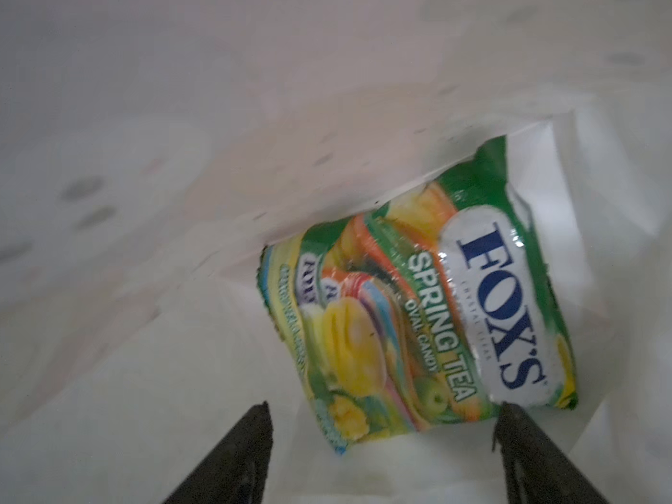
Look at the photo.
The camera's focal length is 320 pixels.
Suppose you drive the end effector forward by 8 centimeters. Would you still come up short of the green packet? no
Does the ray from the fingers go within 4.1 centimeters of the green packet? yes
